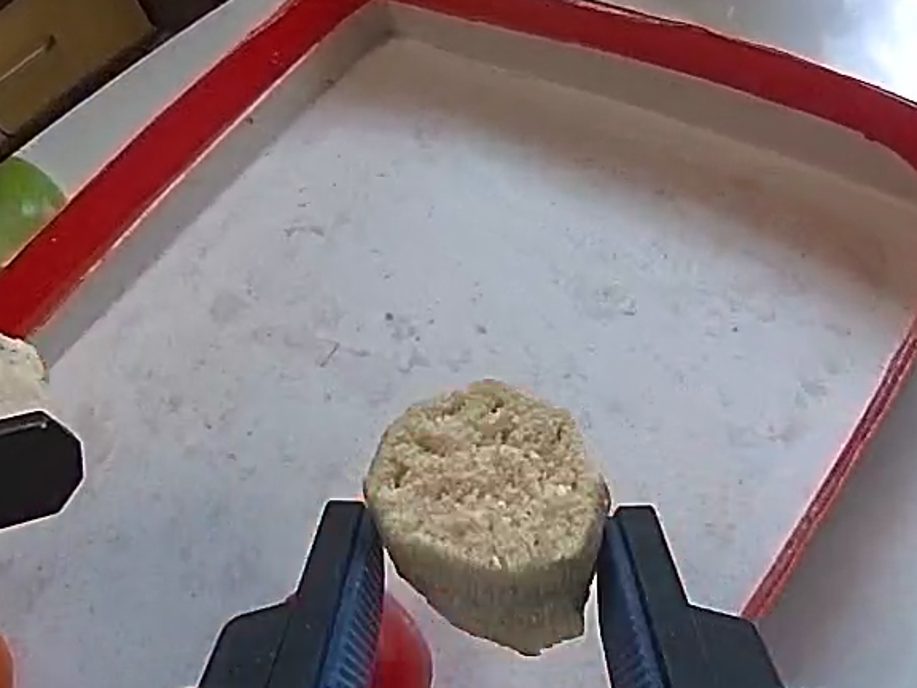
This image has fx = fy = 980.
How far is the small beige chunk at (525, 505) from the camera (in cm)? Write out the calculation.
Physical span ≈ 2.6 cm
Opposite edges: (397, 568), (598, 471)
Apparent span = √((598 - 397)² + (568 - 471)²) = 223 px
Depth = focal length · physical span / apparent span = 980 · 2.6 / 223 = 11.4 cm
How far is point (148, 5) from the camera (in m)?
1.637
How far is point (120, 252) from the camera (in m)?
0.270
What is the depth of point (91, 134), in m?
0.306
